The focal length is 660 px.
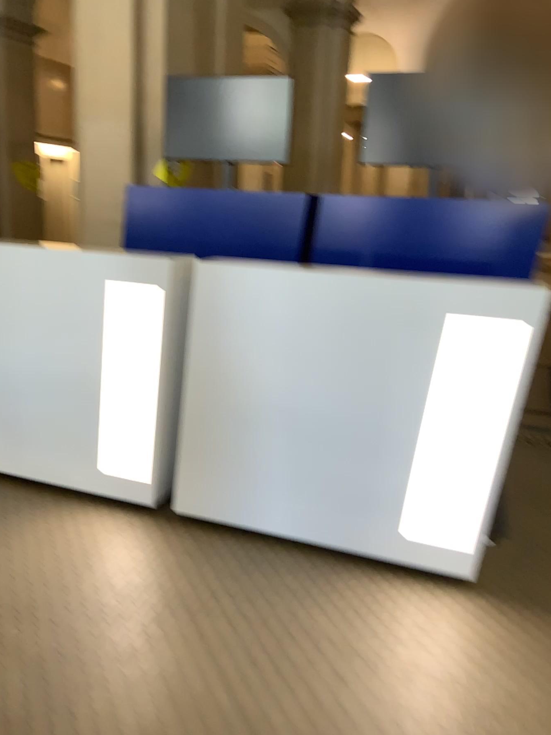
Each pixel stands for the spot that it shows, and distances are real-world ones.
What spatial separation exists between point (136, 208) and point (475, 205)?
87.7 inches

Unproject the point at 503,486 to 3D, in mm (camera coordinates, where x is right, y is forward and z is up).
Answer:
(1233, 3556, -644)

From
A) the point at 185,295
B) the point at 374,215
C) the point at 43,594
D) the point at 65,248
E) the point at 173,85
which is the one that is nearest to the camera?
the point at 43,594

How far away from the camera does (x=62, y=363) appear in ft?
9.74

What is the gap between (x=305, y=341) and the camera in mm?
2505

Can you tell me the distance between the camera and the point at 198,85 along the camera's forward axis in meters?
4.46

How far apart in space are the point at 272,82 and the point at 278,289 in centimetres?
240

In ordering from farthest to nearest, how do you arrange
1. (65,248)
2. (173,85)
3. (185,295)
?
(173,85) → (65,248) → (185,295)

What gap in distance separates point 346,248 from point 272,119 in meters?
1.04

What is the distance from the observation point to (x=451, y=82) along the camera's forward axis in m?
3.85

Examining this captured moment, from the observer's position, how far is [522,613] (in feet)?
7.90

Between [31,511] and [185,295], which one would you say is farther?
[31,511]

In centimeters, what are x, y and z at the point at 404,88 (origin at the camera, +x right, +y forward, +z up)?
(77, 393, 166)

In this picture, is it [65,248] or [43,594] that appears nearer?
[43,594]

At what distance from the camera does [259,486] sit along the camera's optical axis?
2752 mm

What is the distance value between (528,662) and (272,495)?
112 cm

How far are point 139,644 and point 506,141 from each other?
327 cm

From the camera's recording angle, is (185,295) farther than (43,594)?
Yes

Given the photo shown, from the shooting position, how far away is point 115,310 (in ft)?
9.21

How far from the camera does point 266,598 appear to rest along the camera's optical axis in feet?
7.94

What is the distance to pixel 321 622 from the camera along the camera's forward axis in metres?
2.30

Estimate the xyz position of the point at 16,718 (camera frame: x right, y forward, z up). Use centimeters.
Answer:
(-71, 181, -97)

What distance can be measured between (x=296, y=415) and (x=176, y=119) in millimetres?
2806
